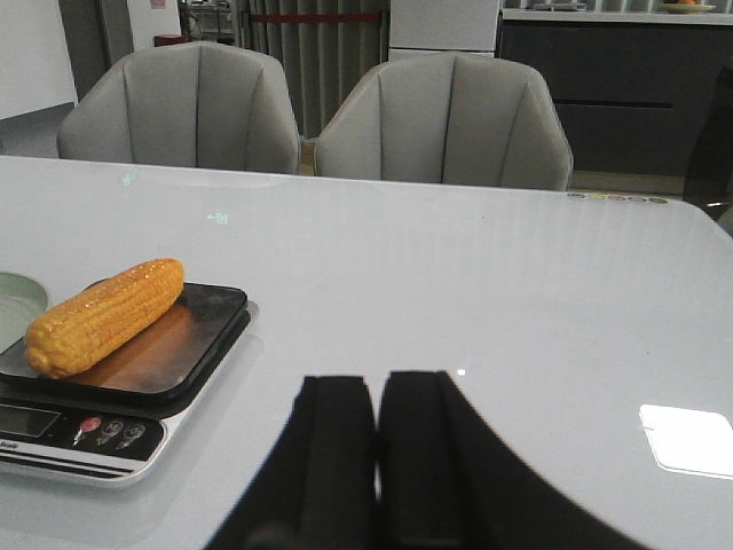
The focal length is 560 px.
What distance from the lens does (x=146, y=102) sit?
1.192 metres

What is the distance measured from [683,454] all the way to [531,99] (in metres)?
0.811

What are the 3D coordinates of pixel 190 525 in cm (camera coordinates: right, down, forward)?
(-9.4, 14.3, 30.9)

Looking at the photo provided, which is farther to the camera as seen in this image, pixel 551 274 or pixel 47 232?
pixel 47 232

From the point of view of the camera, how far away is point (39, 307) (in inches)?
19.17

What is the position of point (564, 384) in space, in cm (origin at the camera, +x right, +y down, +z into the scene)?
(15.1, 9.2, 42.7)

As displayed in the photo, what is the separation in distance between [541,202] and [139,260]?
0.534m

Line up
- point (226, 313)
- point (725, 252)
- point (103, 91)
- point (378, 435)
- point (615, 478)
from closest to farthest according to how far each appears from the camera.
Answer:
point (378, 435) → point (615, 478) → point (226, 313) → point (725, 252) → point (103, 91)

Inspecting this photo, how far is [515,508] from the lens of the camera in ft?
0.228

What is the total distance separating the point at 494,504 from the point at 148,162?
1266 millimetres

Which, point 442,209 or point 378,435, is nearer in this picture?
point 378,435

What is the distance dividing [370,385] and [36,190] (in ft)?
2.135

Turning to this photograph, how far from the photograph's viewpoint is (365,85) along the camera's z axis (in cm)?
113.2

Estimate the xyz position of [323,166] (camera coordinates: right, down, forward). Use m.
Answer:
(-0.077, -0.185, 1.097)

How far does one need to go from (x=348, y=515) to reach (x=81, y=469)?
0.976 ft

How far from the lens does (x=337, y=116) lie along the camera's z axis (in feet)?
3.666

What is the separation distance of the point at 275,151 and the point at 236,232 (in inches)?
17.87

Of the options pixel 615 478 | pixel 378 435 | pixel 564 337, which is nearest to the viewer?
pixel 378 435

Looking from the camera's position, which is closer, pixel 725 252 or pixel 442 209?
pixel 725 252

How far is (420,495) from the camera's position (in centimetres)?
7.8

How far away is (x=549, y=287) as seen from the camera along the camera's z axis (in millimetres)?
568

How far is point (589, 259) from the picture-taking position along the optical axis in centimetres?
62.9

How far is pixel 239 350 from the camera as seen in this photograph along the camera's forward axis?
45.8 cm
